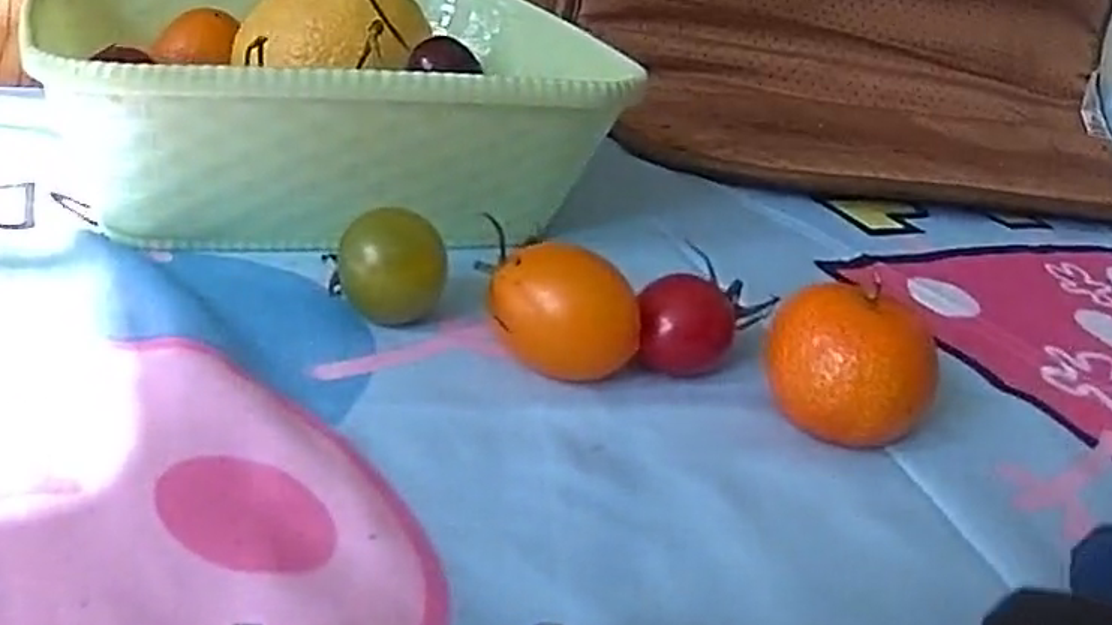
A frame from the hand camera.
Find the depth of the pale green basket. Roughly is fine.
Depth: 0.27 meters.
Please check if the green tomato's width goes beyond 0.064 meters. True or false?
False.
